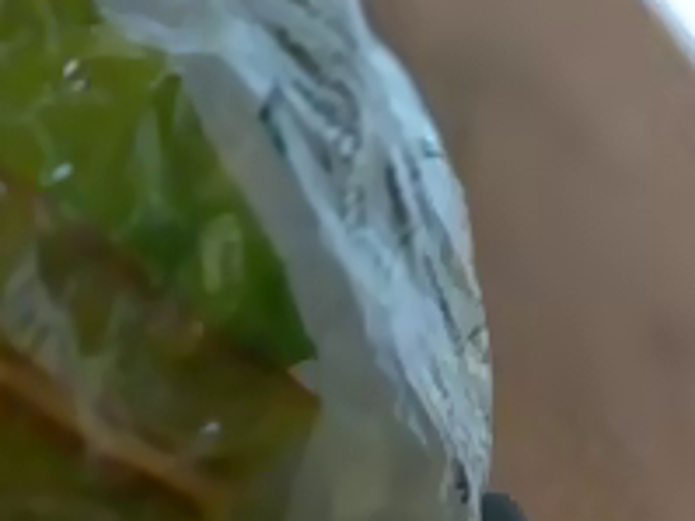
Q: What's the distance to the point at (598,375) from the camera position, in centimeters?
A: 35.4
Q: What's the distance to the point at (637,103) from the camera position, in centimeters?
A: 38.8
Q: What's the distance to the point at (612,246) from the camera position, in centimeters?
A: 36.8
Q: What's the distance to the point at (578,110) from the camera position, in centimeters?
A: 37.2
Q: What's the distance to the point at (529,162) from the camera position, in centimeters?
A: 35.7
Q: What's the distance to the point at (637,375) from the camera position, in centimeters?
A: 36.2
